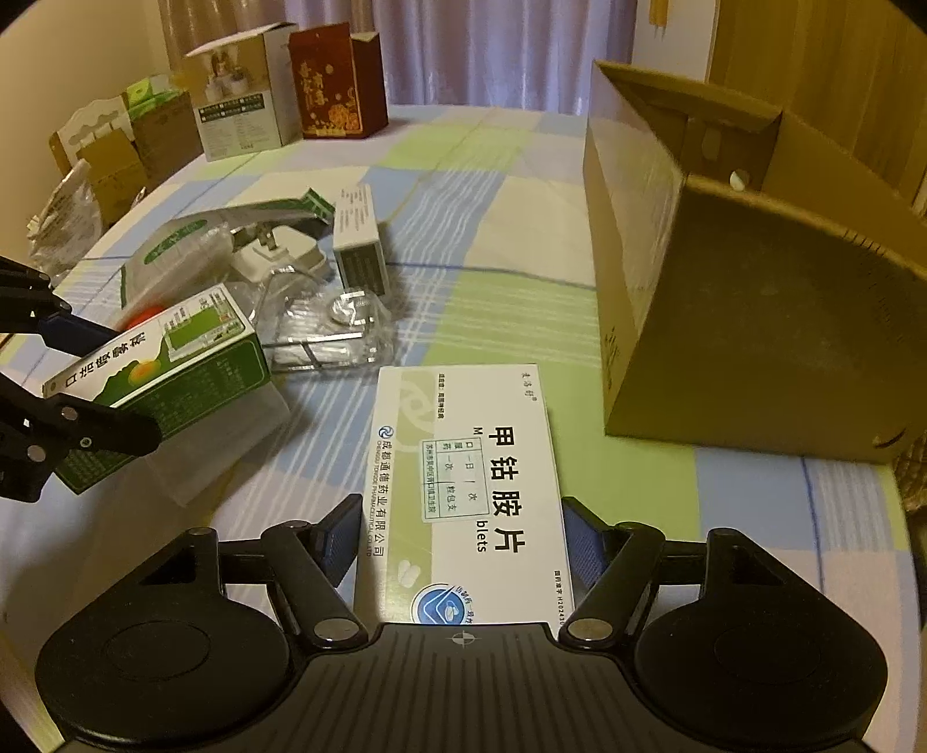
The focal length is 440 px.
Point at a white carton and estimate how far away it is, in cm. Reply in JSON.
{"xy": [462, 540], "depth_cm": 12.5}
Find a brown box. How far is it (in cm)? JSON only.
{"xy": [336, 64], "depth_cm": 39.3}
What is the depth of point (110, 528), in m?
0.17
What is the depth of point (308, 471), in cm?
19.3
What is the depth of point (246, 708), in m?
0.04
